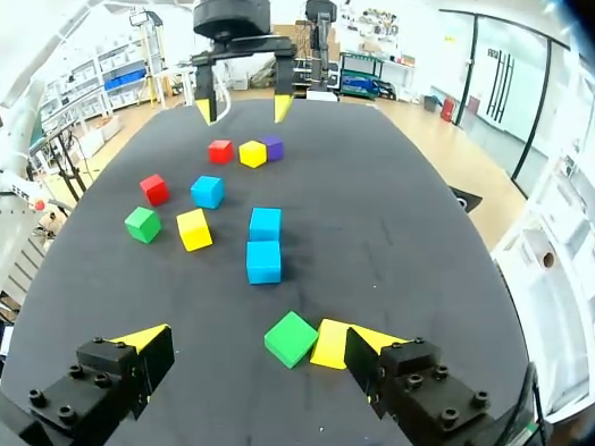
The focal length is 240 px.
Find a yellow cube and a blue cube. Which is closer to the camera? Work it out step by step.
Yellow cube: pixel (193, 224), depth: about 24.4 cm
Blue cube: pixel (264, 253), depth: about 21.7 cm
Depths: 21.7 < 24.4
Closer: blue cube
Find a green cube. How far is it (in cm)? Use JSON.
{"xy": [288, 341], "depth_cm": 16.5}
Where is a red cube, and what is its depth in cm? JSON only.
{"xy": [152, 185], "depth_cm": 29.6}
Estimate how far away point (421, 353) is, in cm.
6.2
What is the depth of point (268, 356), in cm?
18.5
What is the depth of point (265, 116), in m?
0.514
